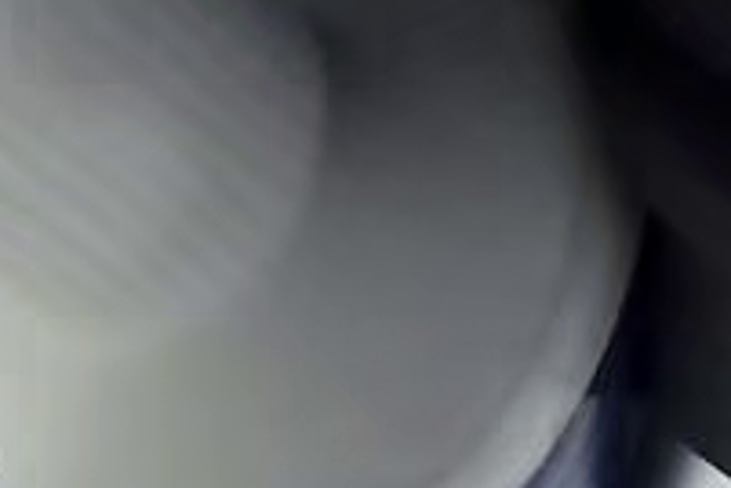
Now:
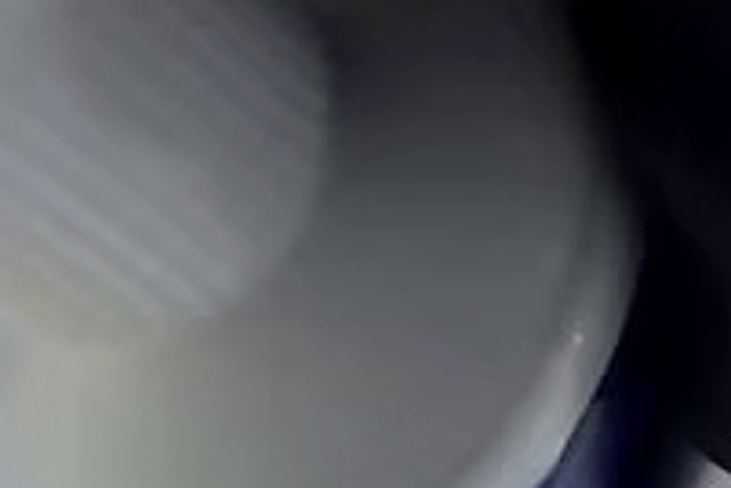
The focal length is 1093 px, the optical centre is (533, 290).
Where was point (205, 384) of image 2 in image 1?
moved
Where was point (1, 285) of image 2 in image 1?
on the gripper
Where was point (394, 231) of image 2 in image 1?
moved
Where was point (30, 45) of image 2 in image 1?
on the gripper
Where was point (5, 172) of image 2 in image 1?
on the gripper
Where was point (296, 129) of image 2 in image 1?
on the gripper
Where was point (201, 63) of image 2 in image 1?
on the gripper
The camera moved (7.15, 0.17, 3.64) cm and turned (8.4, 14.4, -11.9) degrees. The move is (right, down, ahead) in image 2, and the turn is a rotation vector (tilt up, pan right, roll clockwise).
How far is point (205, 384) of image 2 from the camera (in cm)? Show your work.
Same point in image 1: it moved, so can't triangulate
Depth: about 7.6 cm
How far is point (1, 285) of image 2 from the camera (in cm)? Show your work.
Same point in image 1: it moves with the camera, so can't triangulate
Depth: about 6.8 cm
